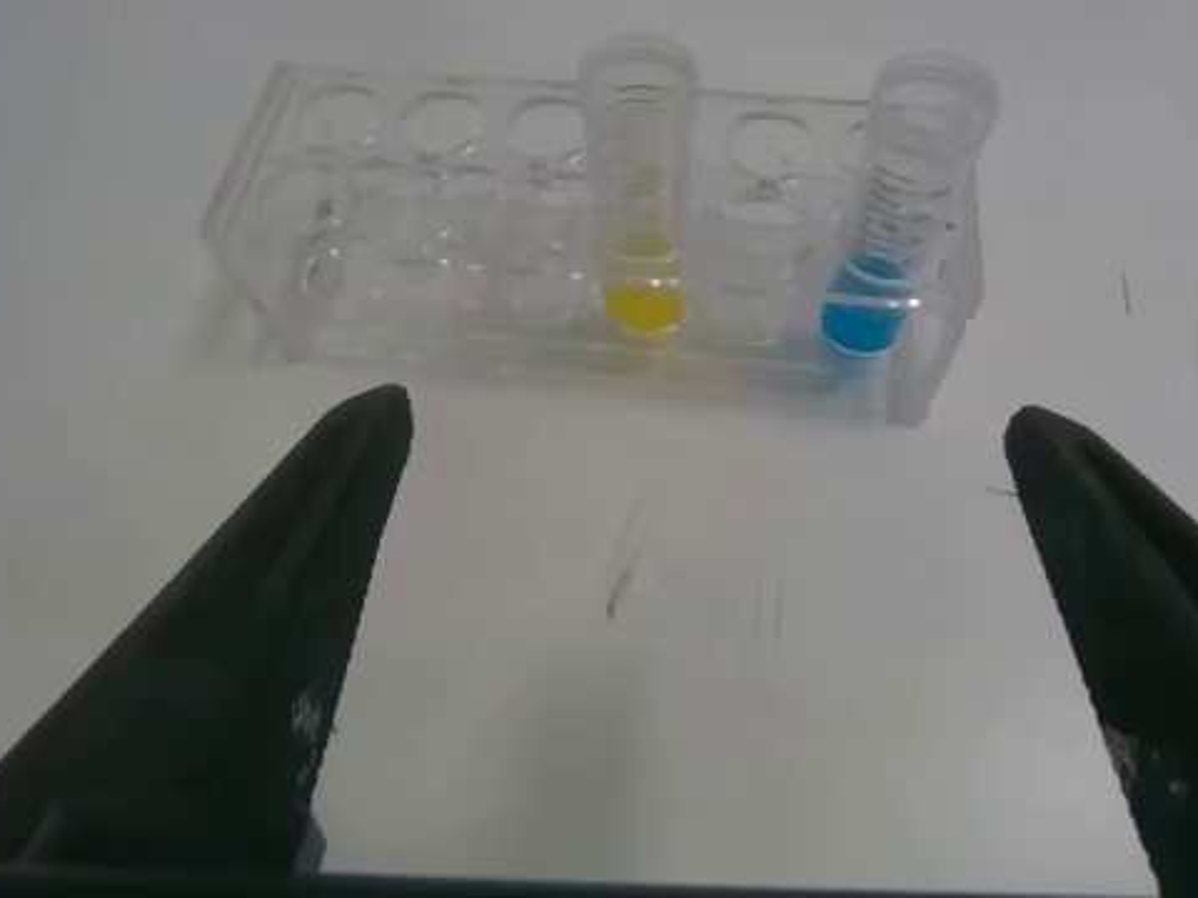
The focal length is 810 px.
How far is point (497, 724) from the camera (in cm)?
25.7
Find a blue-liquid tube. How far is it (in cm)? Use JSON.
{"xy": [937, 98], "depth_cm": 20.0}
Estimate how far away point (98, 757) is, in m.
0.066
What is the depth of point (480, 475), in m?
0.295
